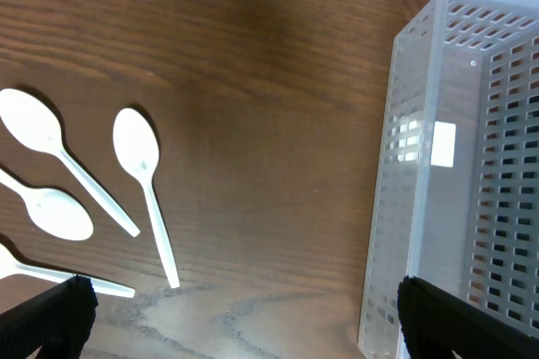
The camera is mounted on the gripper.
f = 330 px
fingertips to the white plastic spoon at pixel <31, 121> along approach axis	8.2 inches
the white plastic spoon at pixel <31, 121> left/right from fingers	7.4 inches to the left
